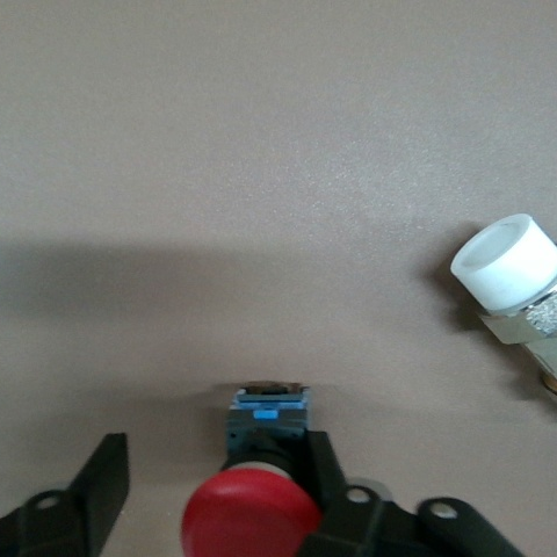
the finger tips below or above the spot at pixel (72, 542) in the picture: Above.
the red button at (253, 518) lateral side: Right.
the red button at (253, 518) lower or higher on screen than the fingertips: Lower.
